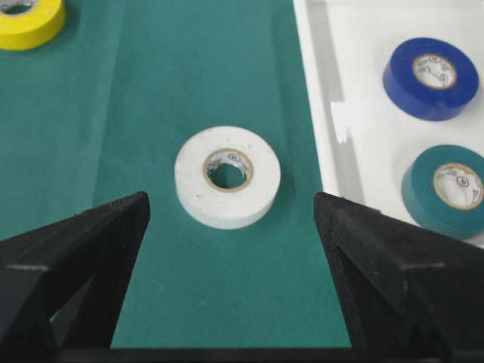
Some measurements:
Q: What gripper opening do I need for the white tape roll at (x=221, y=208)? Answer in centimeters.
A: 7.3
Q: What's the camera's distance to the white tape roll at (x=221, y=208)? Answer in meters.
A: 0.332
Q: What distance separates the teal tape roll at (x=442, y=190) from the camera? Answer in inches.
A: 13.9
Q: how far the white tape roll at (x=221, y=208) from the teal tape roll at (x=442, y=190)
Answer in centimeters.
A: 16.0
